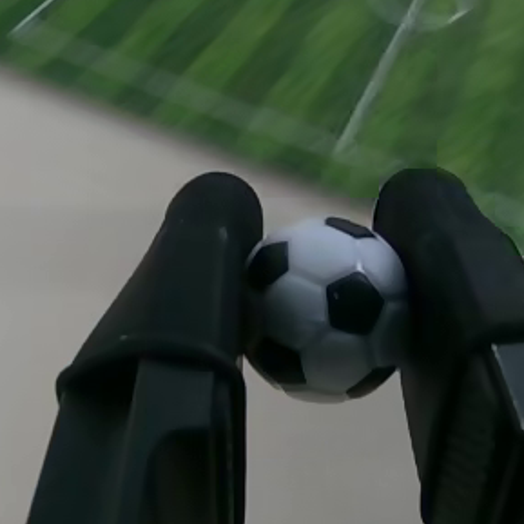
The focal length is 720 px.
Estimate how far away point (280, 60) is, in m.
0.22
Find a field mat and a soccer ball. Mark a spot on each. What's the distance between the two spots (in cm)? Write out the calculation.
Field mat: pixel (481, 60), depth ≈ 22.3 cm
Soccer ball: pixel (327, 307), depth ≈ 7.8 cm
Gap across the image ≈ 7.9 cm
Depth gap = 22.3 - 7.8 = 14.5 cm
Distance = sqrt(gap across the image^2 + depth gap^2) = sqrt(7.9^2 + 14.5^2) = 16.5 cm
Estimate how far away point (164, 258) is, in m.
0.07
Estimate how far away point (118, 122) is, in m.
0.20
